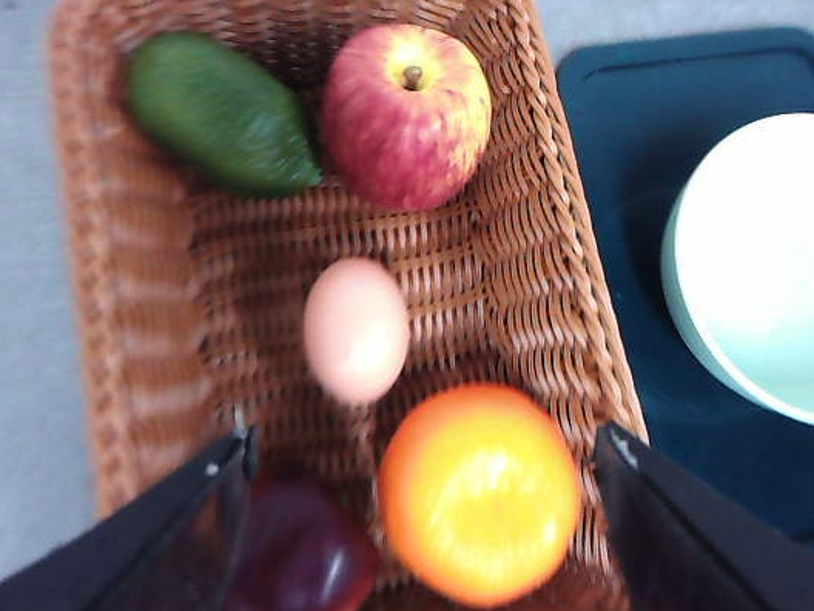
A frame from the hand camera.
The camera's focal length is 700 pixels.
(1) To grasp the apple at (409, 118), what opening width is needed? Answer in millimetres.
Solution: 67 millimetres.
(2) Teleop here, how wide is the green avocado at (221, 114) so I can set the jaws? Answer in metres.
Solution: 0.048 metres.
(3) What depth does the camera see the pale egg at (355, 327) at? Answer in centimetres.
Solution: 27.8 centimetres.
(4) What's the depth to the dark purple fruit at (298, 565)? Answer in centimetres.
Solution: 23.8 centimetres.
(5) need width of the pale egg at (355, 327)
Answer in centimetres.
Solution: 4.3 centimetres.
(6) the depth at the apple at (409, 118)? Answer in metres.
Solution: 0.264 metres.
